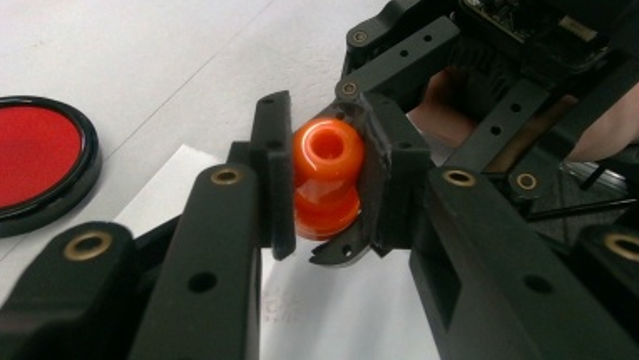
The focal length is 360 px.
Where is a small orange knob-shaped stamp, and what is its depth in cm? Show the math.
Location: (328, 146)
Edge pixels: (327, 119), (327, 236)
Apparent span = 236 - 119 = 117 px
Actual span: about 3.4 cm
Distance = focal length * actual span / apparent span = 360 * 3.4 / 117 = 10.5 cm
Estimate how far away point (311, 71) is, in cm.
25.0
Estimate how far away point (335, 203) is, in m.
0.104
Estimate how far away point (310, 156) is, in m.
0.098
